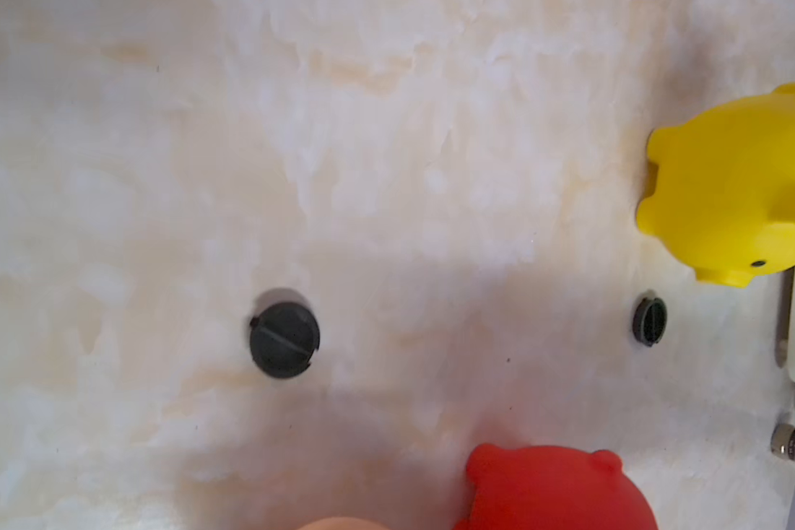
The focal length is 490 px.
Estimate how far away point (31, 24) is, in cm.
17.3
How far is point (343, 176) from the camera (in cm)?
24.2
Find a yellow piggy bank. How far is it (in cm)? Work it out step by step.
Location: (741, 209)
Edge pixels: (717, 106), (768, 273)
Apparent span = sqrt((768 - 717)**2 + (273 - 106)**2) = 175 px
Physical span ~ 11.0 cm
Distance from the camera = focal length * physical span / apparent span = 490 * 11.0 / 175 = 30.8 cm
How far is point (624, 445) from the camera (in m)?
0.407
